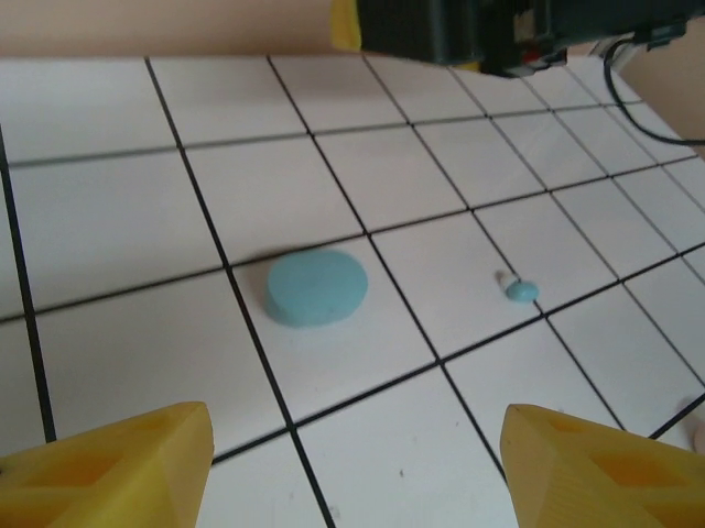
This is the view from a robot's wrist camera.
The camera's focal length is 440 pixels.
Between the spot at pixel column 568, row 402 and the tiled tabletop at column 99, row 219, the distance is 311 mm.
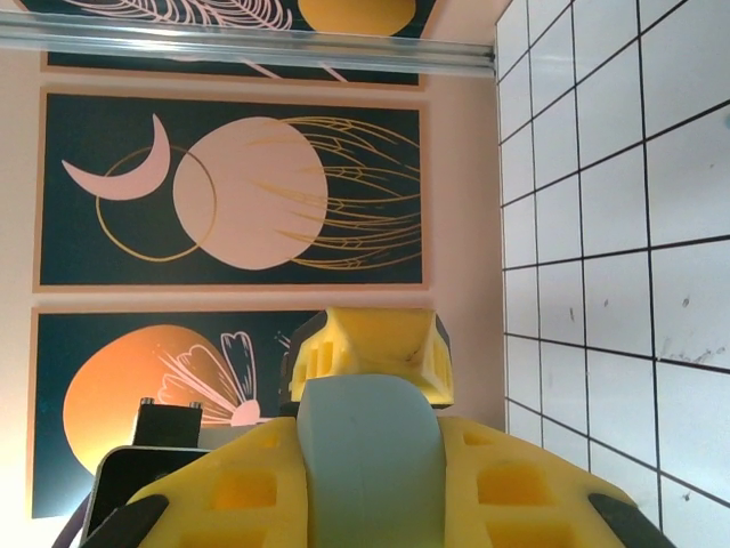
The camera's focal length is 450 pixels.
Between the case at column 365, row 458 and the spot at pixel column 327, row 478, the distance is 7 mm.
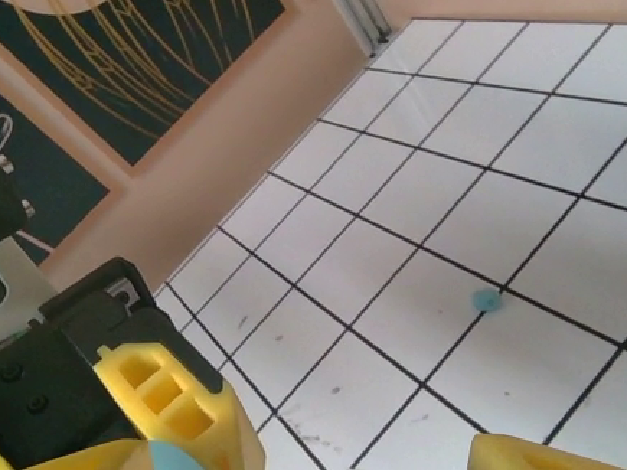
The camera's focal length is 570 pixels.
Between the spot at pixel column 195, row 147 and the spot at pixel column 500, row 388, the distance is 542 mm.
